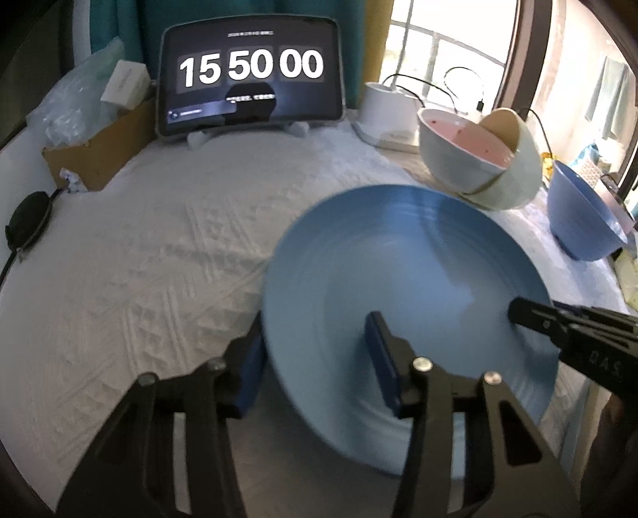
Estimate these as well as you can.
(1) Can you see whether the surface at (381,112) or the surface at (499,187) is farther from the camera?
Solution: surface at (381,112)
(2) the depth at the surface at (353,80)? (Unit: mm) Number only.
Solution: 298
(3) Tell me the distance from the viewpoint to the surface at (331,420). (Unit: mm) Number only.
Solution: 72
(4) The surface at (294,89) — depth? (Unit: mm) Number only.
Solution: 255
